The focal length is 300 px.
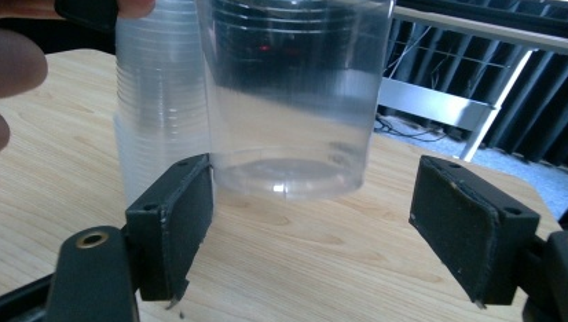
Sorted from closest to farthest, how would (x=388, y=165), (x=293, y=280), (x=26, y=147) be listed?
1. (x=293, y=280)
2. (x=26, y=147)
3. (x=388, y=165)

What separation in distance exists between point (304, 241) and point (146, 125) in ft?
0.509

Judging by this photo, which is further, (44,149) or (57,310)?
(44,149)

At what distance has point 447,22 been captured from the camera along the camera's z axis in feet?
3.471

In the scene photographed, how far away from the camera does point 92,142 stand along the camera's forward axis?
1.076ft

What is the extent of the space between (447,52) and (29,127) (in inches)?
78.58

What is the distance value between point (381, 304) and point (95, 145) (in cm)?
32.1

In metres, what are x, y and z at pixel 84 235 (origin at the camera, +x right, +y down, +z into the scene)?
(-0.044, 0.016, 0.065)

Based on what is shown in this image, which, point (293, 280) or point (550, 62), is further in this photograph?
point (550, 62)

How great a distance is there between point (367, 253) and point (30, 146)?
34.9 cm

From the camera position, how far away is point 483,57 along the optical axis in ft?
5.546

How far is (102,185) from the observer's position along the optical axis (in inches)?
10.79

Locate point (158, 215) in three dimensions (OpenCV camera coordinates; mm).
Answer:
(-28, 12, 67)

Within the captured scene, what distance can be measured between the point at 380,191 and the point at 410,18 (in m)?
1.028

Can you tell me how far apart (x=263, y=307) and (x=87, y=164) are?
226mm

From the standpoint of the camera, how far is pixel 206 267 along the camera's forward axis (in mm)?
220

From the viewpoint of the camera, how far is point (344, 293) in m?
0.220

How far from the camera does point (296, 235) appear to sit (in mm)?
261

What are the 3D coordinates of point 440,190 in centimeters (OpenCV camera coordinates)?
(4.7, 0.9, 8.9)

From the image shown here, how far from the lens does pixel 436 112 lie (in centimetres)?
159.6

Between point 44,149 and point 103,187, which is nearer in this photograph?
point 103,187

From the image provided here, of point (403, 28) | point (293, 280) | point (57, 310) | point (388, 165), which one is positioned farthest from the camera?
point (403, 28)

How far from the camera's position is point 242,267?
22.4 centimetres
